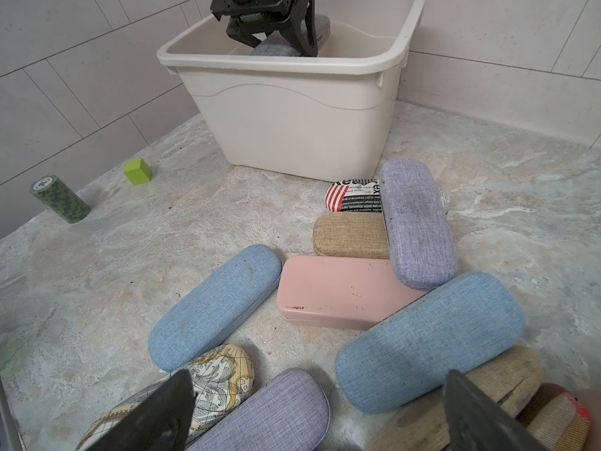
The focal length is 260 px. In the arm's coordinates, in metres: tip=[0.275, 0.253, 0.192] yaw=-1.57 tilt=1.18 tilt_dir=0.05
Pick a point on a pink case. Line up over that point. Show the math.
Pink case: at (334, 291)
Going straight down, the gripper lands at: (341, 437)
Gap right in the image ≈ 0.001 m
Gap up in the image ≈ 0.115 m
Image right, in the arm's axes = (cos(yaw), sin(yaw)) = (cos(-1.57), sin(-1.57)) = (0.001, -1.000)
Image up, in the arm's axes = (-sin(yaw), cos(yaw)) = (1.000, 0.001)
Move = gap right * image right + gap up * image up = 0.001 * (0.001, -1.000) + 0.115 * (1.000, 0.001) = (0.115, -0.001) m
Goal = tip + move = (0.275, 0.253) + (0.115, -0.001) = (0.390, 0.252) m
Length of the move = sqrt(0.115^2 + (-0.001)^2) = 0.115 m
Already lined up (within 0.02 m)? 0.115 >= 0.02, so no
